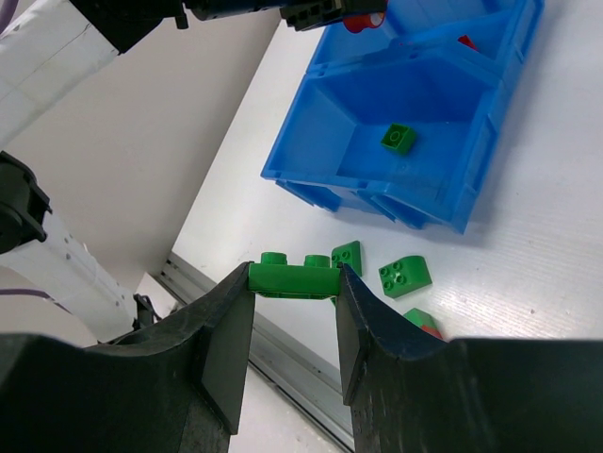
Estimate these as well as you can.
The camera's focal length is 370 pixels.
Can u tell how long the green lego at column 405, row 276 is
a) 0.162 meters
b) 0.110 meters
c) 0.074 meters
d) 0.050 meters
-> d
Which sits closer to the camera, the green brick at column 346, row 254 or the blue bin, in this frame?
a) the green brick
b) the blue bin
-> b
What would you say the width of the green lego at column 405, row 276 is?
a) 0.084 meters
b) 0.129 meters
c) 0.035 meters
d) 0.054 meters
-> c
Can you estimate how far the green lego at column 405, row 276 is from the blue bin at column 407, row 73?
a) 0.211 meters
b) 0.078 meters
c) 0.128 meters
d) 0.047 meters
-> a
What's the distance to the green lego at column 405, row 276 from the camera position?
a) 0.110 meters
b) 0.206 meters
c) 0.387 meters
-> c
